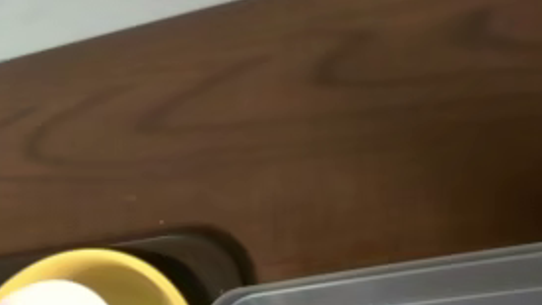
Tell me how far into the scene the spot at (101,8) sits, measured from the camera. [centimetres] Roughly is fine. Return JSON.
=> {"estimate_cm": 52}
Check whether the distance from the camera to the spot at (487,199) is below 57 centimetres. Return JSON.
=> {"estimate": true}
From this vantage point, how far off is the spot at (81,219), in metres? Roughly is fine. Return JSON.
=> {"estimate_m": 0.45}
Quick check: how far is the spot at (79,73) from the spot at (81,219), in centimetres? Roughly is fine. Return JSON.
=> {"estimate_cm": 14}
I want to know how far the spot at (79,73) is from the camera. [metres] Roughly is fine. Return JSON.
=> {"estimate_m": 0.53}
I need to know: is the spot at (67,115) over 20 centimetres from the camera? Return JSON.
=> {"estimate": true}
